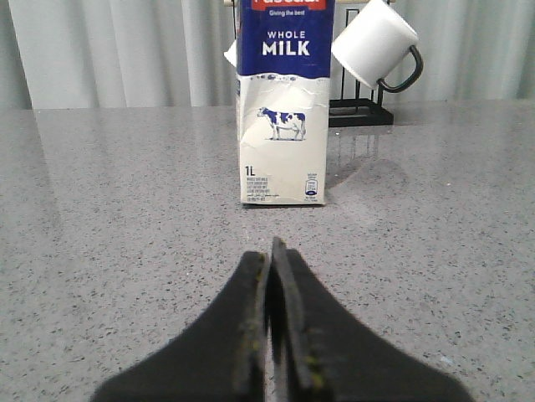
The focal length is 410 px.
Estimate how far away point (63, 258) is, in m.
0.291
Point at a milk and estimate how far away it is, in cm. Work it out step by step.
Pixel: (285, 35)
Edge pixels: (238, 99), (328, 103)
Apparent size = √((328 - 238)² + (103 - 99)²) = 90 px
True size ≈ 7.0 cm
Distance = focal length · true size / apparent size = 410 · 7.0 / 90 = 31.9 cm
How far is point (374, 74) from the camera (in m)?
0.553
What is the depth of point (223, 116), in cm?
68.2
